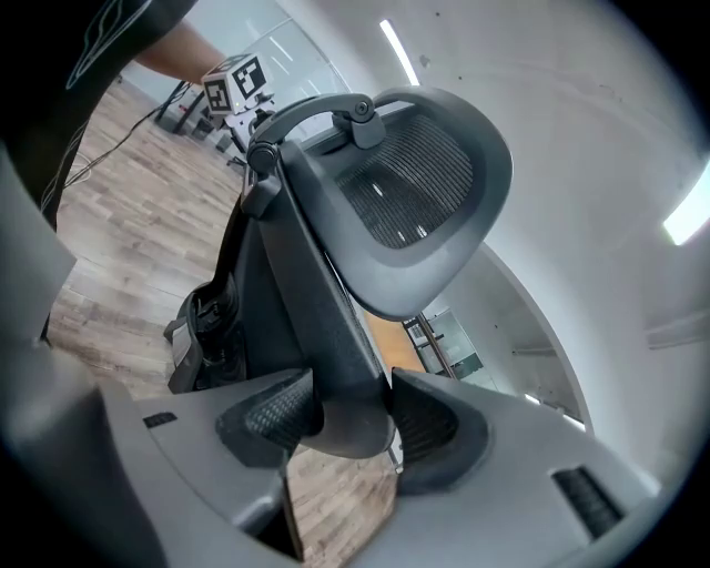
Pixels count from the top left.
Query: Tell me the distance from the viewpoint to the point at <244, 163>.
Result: 2.3 metres
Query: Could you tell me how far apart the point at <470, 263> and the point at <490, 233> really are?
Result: 3.5 metres
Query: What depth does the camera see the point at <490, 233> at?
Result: 1.7 metres
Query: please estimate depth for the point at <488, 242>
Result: 1.7 metres
